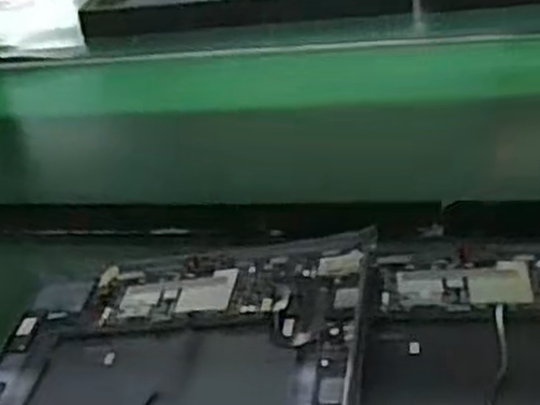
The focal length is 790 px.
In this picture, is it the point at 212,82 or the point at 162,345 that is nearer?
the point at 162,345

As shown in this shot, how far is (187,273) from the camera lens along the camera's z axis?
1.818 feet

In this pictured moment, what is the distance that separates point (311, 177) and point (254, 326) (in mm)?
827

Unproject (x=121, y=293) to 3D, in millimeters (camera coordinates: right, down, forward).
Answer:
(-104, 64, 556)

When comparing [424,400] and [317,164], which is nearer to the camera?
[424,400]

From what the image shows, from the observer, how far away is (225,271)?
0.54 meters

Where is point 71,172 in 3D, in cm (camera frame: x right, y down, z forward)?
(-29.7, -4.5, 117.6)

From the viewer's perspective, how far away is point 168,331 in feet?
1.69

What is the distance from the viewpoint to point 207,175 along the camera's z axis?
1272 mm

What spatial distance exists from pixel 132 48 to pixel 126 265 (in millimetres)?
520

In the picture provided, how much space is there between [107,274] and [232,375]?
0.15 meters

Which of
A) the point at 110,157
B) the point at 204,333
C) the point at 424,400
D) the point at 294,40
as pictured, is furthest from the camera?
the point at 110,157

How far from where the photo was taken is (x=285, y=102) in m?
1.25

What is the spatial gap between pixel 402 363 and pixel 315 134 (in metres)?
0.83

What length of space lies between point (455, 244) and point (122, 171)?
757mm

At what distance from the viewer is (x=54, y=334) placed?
21.40 inches

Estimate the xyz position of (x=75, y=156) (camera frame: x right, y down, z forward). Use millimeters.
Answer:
(-289, -69, 1171)

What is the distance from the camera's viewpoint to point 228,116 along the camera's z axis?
4.097 feet

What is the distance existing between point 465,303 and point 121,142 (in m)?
0.79

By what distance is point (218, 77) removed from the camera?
3.988ft

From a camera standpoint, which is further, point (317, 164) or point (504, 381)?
point (317, 164)

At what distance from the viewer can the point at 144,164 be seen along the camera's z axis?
4.051ft

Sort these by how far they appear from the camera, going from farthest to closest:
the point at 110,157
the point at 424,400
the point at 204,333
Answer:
the point at 110,157 > the point at 204,333 > the point at 424,400
